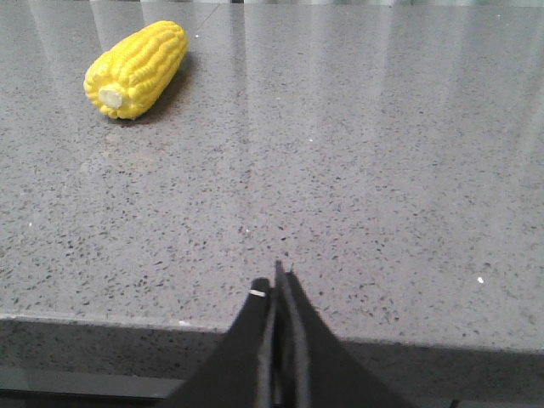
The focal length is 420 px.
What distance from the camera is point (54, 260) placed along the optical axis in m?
0.201

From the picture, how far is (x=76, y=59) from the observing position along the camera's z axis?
0.447 metres

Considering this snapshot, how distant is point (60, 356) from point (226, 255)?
0.083 metres

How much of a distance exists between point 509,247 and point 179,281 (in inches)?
6.31

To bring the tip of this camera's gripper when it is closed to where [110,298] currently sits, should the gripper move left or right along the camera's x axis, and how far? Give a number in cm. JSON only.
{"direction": "left", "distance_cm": 7.1}

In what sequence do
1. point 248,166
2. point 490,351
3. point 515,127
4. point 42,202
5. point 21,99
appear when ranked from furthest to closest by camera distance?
point 21,99 > point 515,127 > point 248,166 > point 42,202 > point 490,351

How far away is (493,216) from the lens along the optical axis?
0.748 ft

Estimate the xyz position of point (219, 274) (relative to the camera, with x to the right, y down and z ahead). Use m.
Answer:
(-0.023, 0.037, 0.193)

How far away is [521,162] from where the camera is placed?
27.4cm

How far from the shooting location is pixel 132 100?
30.7 cm

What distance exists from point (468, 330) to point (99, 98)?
27.5cm

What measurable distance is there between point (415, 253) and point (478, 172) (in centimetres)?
9.5

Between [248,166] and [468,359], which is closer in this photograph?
[468,359]

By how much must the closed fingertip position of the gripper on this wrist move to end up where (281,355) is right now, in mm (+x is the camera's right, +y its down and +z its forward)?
(0, 3, -26)

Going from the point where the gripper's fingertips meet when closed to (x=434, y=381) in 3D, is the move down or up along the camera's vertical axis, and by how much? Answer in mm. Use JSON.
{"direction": "down", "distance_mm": 44}

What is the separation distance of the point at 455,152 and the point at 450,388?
0.535 feet

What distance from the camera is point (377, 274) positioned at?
0.193 metres

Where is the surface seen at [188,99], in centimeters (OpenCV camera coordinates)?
(-7.0, -8.1, 36.0)

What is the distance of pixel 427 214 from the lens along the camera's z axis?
229 mm

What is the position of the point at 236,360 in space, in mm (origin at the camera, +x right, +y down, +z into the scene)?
(-6, 29, 74)

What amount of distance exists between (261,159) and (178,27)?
8.20 inches

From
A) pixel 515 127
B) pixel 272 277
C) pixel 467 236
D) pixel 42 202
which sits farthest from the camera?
pixel 515 127

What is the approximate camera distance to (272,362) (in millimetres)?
84

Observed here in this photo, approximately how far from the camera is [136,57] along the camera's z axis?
1.038 ft

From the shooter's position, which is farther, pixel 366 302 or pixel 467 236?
pixel 467 236

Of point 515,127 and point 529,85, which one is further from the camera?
point 529,85

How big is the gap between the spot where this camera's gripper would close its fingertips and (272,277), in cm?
7.6
